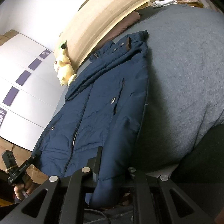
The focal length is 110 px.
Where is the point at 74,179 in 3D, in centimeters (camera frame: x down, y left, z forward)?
(4.9, 2.7, 6.2)

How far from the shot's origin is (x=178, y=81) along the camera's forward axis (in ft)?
0.447

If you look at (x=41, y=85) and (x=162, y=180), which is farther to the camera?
(x=41, y=85)

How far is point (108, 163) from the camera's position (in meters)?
0.074

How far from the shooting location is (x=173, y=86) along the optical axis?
0.141m

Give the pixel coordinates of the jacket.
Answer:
(105, 107)

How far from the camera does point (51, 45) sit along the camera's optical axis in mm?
1358

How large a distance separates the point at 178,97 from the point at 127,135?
97mm

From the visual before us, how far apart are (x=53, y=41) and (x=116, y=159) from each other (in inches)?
78.93

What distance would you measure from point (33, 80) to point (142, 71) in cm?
157.4

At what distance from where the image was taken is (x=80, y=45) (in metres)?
0.677

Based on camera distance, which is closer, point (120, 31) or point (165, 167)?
point (165, 167)

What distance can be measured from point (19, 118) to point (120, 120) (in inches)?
54.88

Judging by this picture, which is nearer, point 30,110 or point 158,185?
point 158,185

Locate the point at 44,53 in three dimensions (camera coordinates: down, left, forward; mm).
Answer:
(-1032, 1127, 1340)

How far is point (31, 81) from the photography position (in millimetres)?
1138

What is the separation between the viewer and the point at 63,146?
0.862 feet

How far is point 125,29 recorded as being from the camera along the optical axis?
553 millimetres
